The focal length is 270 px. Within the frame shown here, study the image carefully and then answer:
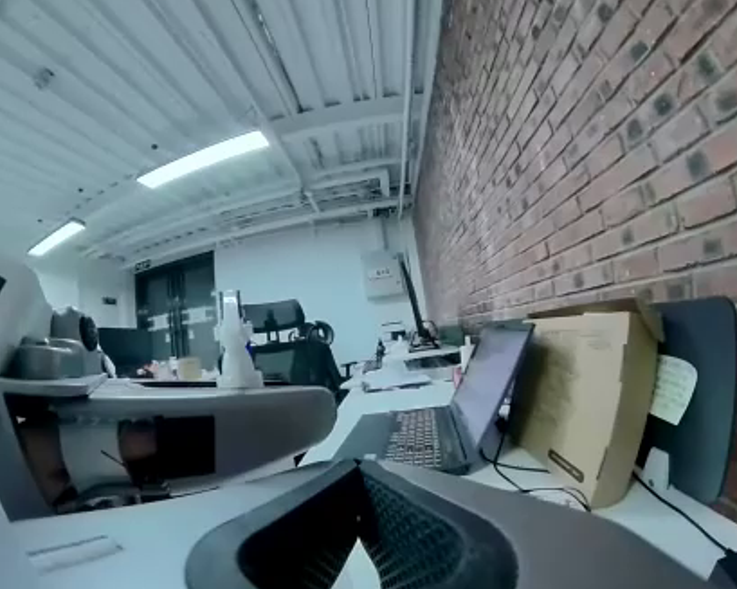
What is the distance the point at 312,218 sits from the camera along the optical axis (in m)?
3.239

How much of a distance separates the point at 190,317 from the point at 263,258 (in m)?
1.379

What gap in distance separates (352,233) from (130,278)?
3.583m

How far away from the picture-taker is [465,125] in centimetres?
113.4

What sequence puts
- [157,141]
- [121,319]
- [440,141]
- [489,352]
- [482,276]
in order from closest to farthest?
[489,352] < [482,276] < [440,141] < [157,141] < [121,319]

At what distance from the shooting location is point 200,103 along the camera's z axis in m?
1.617

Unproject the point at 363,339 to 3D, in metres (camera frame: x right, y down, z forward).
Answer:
(-0.065, 0.546, 3.256)

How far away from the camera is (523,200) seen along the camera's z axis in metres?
0.788

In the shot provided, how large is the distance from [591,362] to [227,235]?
12.197 ft

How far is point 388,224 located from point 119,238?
11.201ft

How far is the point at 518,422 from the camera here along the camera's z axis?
459 mm

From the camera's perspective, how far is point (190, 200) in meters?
2.665

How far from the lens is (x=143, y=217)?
270.4cm

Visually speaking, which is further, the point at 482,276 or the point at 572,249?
the point at 482,276

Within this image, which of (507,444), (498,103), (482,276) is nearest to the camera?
(507,444)

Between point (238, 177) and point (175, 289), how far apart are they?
6.640ft

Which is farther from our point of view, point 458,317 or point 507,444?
point 458,317

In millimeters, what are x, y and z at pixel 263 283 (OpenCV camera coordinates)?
(-1356, -152, 3406)

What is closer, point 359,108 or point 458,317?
point 458,317

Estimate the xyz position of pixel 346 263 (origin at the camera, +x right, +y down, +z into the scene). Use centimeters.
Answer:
(-27.0, -38.6, 340.0)

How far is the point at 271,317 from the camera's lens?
127.3cm

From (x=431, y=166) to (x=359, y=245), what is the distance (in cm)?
162.9

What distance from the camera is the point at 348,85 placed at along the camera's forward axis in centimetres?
179.7
